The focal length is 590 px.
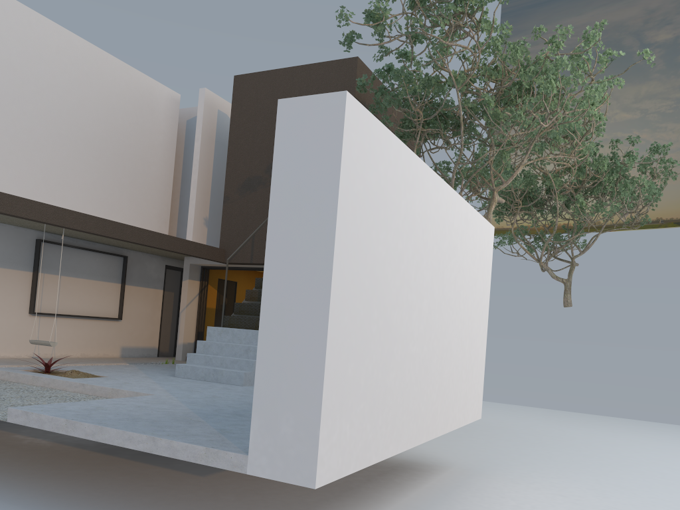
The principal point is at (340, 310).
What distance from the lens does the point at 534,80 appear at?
27.2 ft

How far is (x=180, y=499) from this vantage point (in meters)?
5.12

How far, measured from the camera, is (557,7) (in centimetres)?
2075

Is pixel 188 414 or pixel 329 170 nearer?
pixel 329 170

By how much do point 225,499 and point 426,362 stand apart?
2.16 metres

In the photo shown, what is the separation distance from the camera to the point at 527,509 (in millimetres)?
5658

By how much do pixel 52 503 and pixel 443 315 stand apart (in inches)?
146

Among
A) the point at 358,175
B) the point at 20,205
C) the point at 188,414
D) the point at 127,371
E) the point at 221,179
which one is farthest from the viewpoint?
the point at 221,179

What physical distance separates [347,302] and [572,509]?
3.67 metres

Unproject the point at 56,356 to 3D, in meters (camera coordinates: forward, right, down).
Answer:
(10.50, -5.08, 0.82)

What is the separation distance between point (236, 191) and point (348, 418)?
857 cm

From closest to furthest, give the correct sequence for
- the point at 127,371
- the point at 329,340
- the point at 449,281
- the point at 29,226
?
the point at 329,340 < the point at 449,281 < the point at 127,371 < the point at 29,226

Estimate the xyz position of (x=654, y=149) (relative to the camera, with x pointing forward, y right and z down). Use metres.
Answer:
(13.35, 7.16, -3.67)

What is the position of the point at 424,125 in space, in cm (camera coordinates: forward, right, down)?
(945, 136, -297)

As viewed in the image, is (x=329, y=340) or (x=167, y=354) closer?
(x=329, y=340)

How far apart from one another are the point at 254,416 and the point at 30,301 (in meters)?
7.97

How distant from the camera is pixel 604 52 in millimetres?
8031

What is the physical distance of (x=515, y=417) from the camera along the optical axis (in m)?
12.8

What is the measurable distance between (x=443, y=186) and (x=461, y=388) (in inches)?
86.6

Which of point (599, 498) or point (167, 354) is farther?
point (167, 354)

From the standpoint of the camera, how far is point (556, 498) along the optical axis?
6.15 meters

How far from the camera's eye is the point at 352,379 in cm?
379

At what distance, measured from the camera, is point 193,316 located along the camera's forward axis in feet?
41.0
